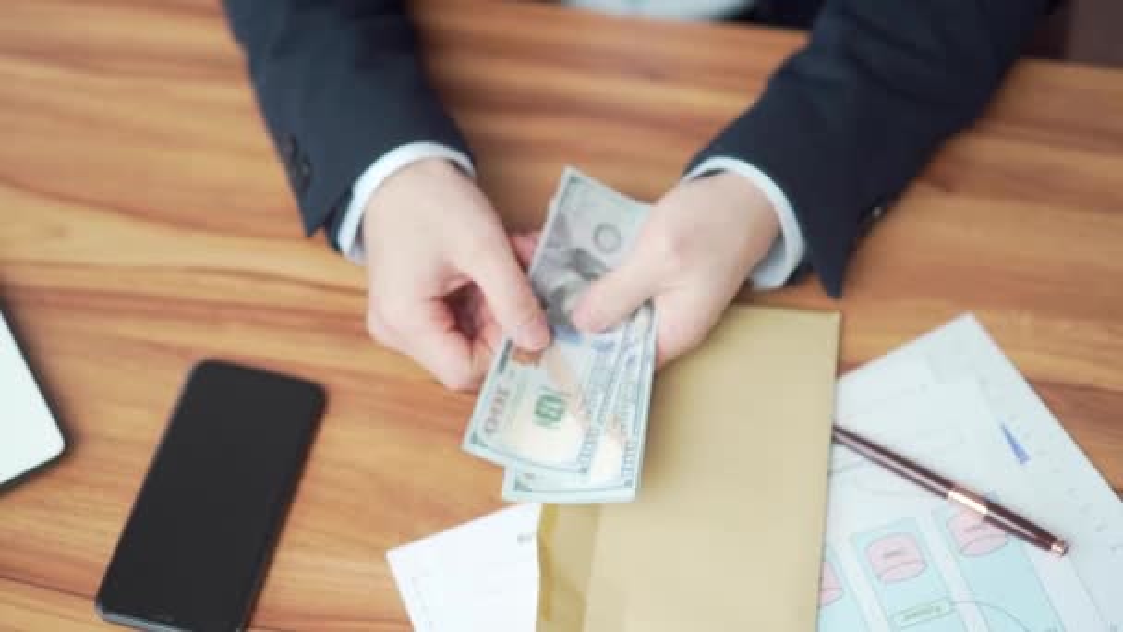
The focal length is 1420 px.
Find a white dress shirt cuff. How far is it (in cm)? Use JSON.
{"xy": [377, 180], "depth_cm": 74.7}
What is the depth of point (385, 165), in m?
0.748
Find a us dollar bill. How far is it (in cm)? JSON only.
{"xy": [575, 361], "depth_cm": 72.6}
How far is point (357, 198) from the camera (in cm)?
75.0
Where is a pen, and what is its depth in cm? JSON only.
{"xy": [952, 492], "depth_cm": 67.8}
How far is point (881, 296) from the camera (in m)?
0.744
